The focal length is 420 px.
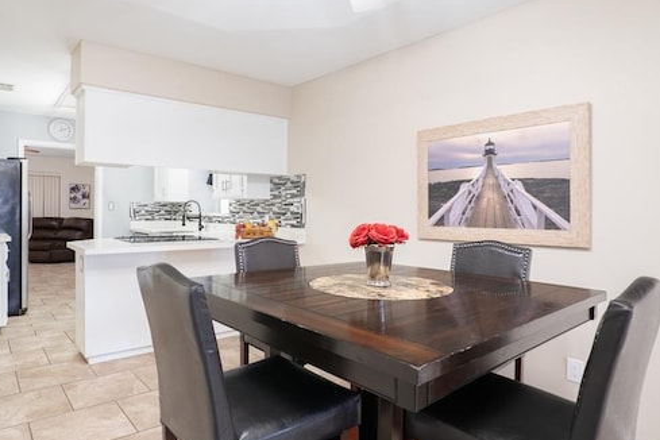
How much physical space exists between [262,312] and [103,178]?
5.27m

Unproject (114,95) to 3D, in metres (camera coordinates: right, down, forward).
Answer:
(-1.66, -0.96, 3.11)

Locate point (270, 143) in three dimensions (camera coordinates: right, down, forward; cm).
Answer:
(-59, -76, 411)

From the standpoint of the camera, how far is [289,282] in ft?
6.13

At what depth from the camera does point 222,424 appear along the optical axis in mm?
1099

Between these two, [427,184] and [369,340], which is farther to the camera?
[427,184]

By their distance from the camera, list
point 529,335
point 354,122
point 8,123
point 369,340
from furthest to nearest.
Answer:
point 8,123 → point 354,122 → point 529,335 → point 369,340

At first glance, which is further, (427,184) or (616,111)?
(427,184)

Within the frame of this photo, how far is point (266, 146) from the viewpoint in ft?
13.4

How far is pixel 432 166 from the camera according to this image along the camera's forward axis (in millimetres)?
2929

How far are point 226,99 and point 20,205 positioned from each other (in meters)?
2.53

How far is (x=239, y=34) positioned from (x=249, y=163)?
4.35ft

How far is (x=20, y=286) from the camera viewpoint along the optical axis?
13.8 ft

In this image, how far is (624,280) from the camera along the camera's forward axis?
2.19 meters

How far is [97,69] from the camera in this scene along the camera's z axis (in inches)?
118

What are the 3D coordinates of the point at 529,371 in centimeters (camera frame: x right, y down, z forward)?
(115, 88, 255)

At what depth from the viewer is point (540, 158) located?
2.42 metres

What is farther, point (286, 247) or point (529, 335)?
point (286, 247)

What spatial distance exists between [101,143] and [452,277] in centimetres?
267

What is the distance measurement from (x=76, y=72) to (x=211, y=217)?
2.16 metres

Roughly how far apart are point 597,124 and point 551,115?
0.22 m

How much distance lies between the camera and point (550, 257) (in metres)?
2.44

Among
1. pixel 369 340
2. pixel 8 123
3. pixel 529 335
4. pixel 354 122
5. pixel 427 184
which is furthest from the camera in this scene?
pixel 8 123
